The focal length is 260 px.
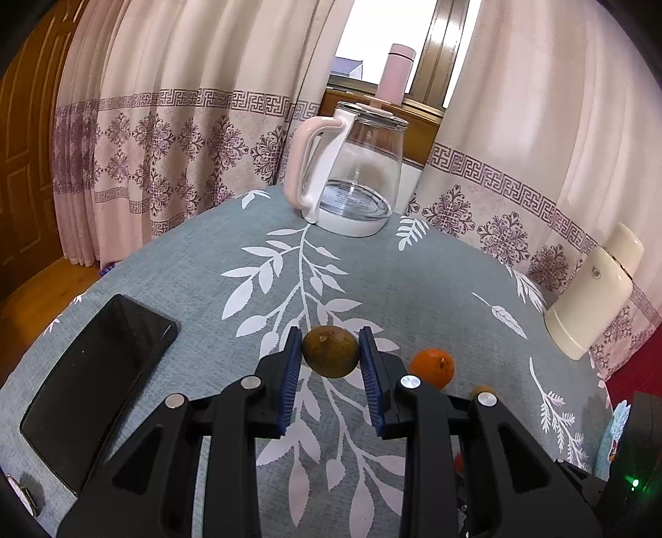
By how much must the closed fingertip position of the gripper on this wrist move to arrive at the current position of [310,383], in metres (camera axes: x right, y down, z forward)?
(-0.013, 0.050, 0.048)

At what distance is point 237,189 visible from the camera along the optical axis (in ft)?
1.909

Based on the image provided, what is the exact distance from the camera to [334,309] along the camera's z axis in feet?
0.806

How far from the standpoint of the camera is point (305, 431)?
0.147m

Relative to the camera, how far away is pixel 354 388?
0.603 ft

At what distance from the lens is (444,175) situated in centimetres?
44.3

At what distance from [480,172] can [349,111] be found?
33.6 cm

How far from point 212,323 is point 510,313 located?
0.402 metres

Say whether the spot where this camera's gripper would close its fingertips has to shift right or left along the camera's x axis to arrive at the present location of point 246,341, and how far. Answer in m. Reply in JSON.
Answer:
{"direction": "left", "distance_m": 0.065}

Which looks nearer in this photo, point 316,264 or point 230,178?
point 316,264

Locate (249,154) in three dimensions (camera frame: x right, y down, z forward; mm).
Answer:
(-186, -272, 533)

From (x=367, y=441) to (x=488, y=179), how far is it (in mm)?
539

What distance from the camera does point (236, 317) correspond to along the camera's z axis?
20.5 cm

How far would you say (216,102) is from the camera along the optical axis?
0.484m

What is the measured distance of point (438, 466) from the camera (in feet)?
0.141

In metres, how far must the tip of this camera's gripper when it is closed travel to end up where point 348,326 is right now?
0.106

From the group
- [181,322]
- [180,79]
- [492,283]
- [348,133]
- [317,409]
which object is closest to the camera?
[317,409]

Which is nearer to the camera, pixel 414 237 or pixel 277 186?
pixel 414 237

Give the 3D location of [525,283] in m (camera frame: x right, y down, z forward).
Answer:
(0.410, 0.026, 0.414)

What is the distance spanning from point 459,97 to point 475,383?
1.546 feet

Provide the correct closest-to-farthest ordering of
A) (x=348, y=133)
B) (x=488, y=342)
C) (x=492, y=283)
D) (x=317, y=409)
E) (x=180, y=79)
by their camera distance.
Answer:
(x=317, y=409), (x=488, y=342), (x=348, y=133), (x=492, y=283), (x=180, y=79)

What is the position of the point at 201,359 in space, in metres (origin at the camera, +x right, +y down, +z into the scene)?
(-0.095, 0.066, 0.165)

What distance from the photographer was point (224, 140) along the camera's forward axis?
0.533m

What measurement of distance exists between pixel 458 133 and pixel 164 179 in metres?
0.744

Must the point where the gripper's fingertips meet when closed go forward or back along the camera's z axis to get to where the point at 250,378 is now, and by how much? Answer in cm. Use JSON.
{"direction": "back", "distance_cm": 5.2}

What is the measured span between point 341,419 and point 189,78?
77.2cm

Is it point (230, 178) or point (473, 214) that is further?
point (230, 178)
